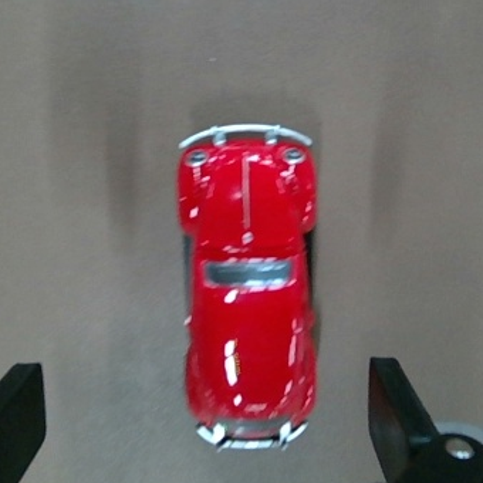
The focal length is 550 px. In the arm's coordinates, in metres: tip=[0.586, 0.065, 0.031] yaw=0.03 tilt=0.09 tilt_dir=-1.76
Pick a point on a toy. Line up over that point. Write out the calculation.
Toy: at (247, 293)
Where the gripper would land: (211, 359)
Gap right in the picture: about 0.011 m
Gap up in the picture: about 0.023 m
Picture right, in the arm's axes = (cos(yaw), sin(yaw)) = (cos(0.03), sin(0.03)) = (1.000, 0.030)
Picture up, in the arm's axes = (-sin(yaw), cos(yaw)) = (-0.030, 1.000)
Move = gap right * picture right + gap up * picture up = 0.011 * (1.000, 0.030) + 0.023 * (-0.030, 1.000) = (0.010, 0.023) m
New position = tip + move = (0.586, 0.065) + (0.010, 0.023) = (0.596, 0.088) m
Distance to move = sqrt(0.010^2 + 0.023^2) = 0.025 m
Lined up before moving (within 0.02 m)? 0.025 >= 0.02, so no
